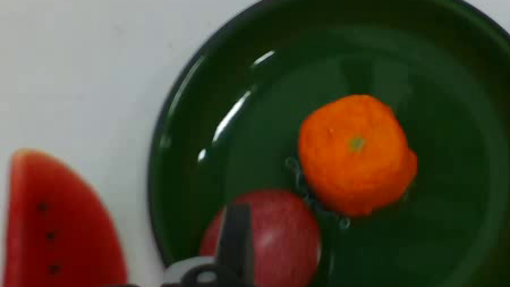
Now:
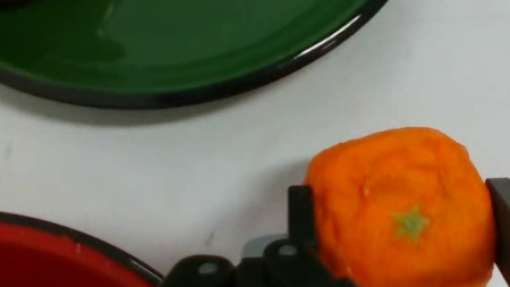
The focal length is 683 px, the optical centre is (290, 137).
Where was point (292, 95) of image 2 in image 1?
out of view
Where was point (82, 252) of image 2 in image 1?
out of view
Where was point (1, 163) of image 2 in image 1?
out of view
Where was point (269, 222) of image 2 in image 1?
out of view
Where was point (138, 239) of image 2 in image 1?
out of view
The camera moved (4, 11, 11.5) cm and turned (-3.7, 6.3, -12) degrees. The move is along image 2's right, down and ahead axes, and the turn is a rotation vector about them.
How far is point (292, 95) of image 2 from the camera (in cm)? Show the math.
Same point in image 1: out of view, so can't triangulate
Depth by eye: about 25.6 cm
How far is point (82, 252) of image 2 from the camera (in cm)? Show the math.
Same point in image 1: out of view, so can't triangulate
Depth by eye: about 19.8 cm
